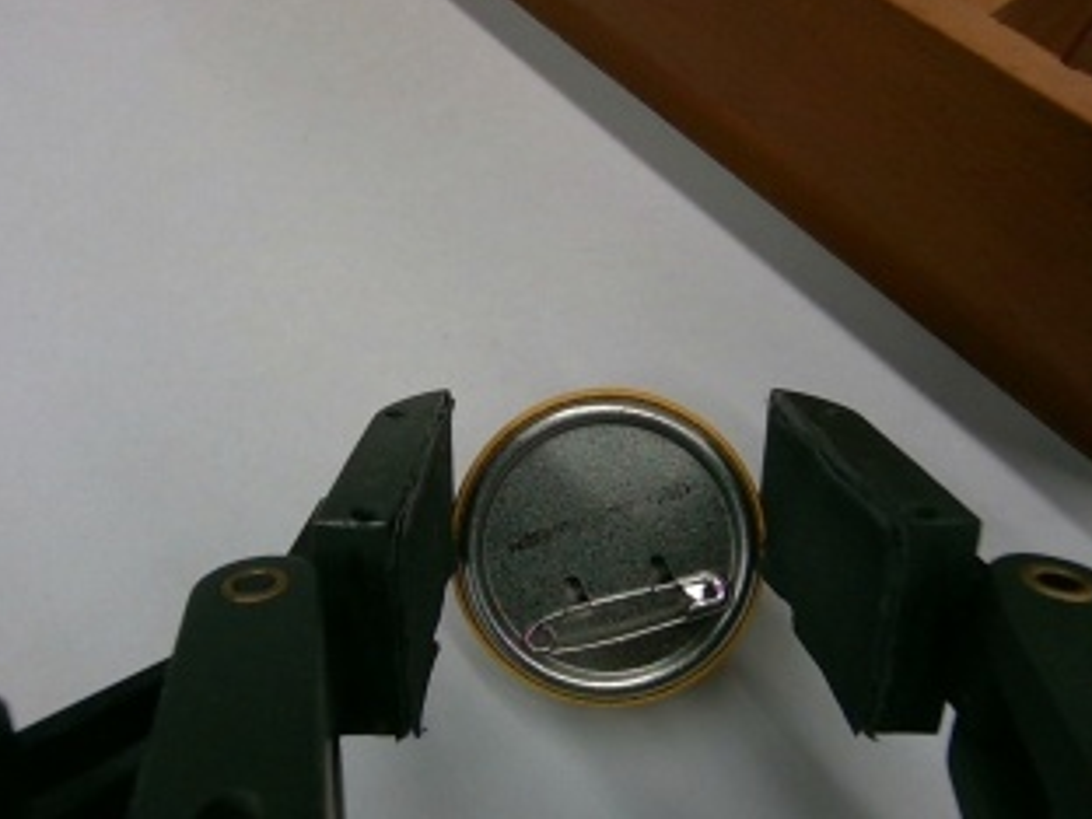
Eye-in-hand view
[request] How wide is the round pin badge at <610, 547>, for grasping purposes? A rough figure will do.
[reply] 4 cm
[request] Looking at this photo, what's the depth of the round pin badge at <610, 547>? A rough figure will do.
[reply] 9 cm
